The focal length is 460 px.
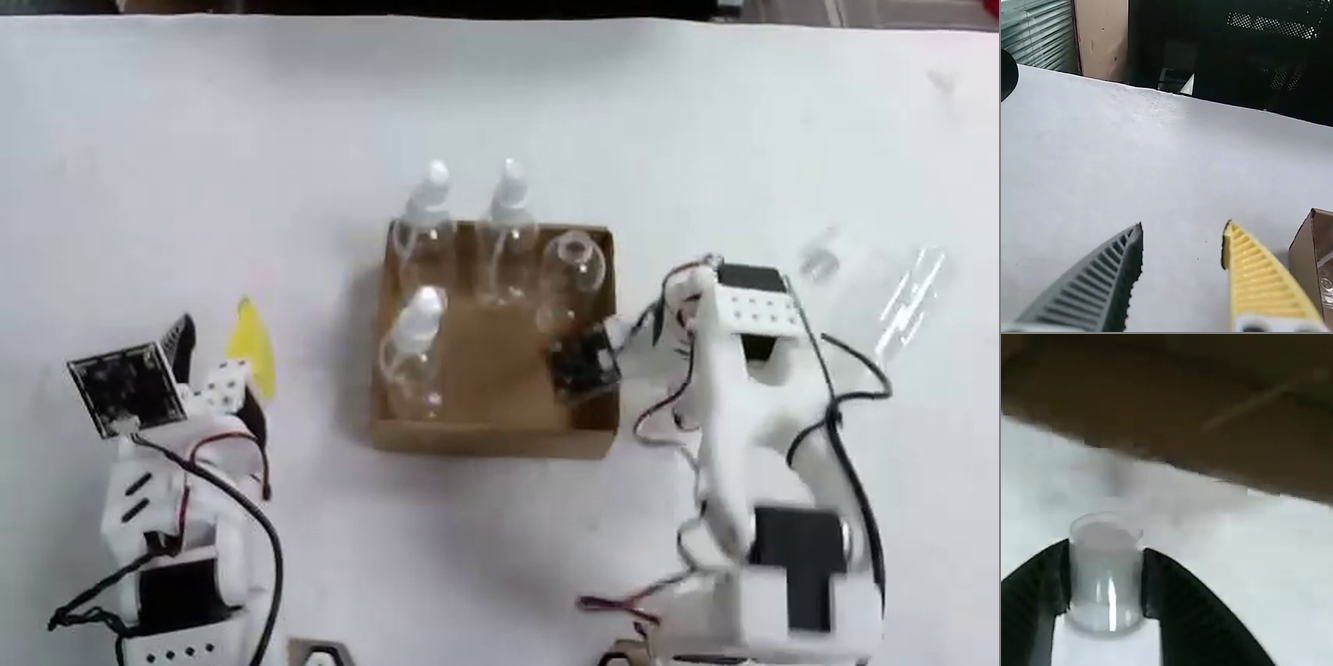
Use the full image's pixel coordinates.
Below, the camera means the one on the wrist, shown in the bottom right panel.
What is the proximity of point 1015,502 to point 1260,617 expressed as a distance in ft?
0.291

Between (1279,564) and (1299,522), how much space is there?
0.016 meters

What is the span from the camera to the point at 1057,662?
0.167 m

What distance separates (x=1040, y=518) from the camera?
0.139 m

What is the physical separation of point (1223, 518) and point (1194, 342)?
52mm

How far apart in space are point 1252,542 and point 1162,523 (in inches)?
1.12

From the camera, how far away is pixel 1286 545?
14.6 centimetres

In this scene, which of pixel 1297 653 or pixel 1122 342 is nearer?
pixel 1122 342

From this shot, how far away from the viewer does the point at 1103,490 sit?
137 mm

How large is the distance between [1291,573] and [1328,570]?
1.1cm

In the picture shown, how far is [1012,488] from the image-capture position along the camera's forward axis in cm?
13.4

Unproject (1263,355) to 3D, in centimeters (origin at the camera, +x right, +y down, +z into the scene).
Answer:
(2.6, -3.9, 12.9)

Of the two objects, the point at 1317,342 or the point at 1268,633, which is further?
the point at 1268,633

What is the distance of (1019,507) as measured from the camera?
0.137 meters

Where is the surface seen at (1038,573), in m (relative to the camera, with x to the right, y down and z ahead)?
(-0.033, 0.019, 0.115)

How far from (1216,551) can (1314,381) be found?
0.187 ft

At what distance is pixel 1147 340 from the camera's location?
0.407ft

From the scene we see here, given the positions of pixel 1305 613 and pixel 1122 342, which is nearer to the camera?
pixel 1122 342

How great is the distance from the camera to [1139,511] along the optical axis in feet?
0.463

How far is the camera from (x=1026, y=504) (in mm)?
137

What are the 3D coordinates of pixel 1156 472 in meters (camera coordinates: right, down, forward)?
(-0.003, -0.008, 0.137)
